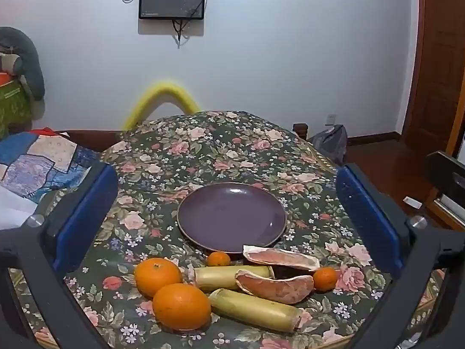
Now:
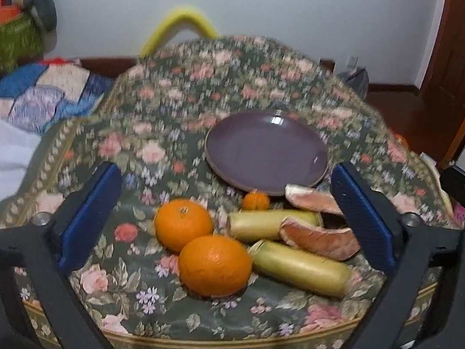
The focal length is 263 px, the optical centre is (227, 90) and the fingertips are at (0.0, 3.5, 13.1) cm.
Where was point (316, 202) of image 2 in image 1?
[269, 257]
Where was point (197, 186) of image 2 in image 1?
[171, 248]
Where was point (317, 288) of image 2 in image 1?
[270, 325]
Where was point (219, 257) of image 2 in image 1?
[182, 298]
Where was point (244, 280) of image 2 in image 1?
[204, 317]
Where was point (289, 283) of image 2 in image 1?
[245, 321]
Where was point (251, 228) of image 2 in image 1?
[213, 280]
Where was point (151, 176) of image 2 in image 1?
[132, 240]
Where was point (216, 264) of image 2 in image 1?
[179, 303]
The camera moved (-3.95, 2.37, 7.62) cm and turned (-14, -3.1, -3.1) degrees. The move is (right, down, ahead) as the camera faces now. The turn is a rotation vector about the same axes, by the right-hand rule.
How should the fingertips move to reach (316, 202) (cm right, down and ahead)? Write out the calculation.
Match in image 1: (269, 257)
Lens distortion: too large to triangulate
Estimated depth: about 27.7 cm
Right of the camera: about 10.5 cm
Down from the camera: about 13.2 cm
Offset = (right, down, depth) - fingertips = (10.5, 13.2, 27.7) - (0.0, 3.5, 13.1) = (10.5, 9.7, 14.6) cm
Would closing now pinch that exact spot? no
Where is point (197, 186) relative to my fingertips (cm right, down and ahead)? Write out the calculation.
Match in image 1: (171, 248)
Lens distortion: too large to triangulate
Estimated depth: about 32.7 cm
Right of the camera: about -3.9 cm
Down from the camera: about 12.7 cm
Offset = (right, down, depth) - fingertips = (-3.9, 12.7, 32.7) - (0.0, 3.5, 13.1) = (-3.9, 9.2, 19.6) cm
Would closing now pinch that exact spot? no
